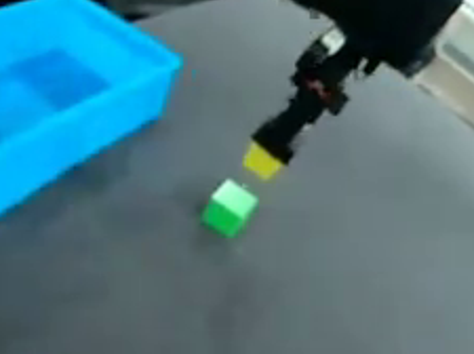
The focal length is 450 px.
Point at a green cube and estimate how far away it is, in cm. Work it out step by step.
Position in the image: (230, 209)
Opposite edges: (215, 230), (243, 188)
Size in pixels = sqrt((243 - 215)**2 + (230 - 188)**2) = 50 px
Real size ~ 4.2 cm
Distance from the camera = focal length * real size / size in pixels = 450 * 4.2 / 50 = 37.8 cm
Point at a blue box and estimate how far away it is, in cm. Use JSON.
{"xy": [66, 79], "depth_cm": 42.8}
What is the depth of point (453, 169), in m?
0.621
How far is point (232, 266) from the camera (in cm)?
35.6
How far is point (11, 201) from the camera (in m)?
0.309
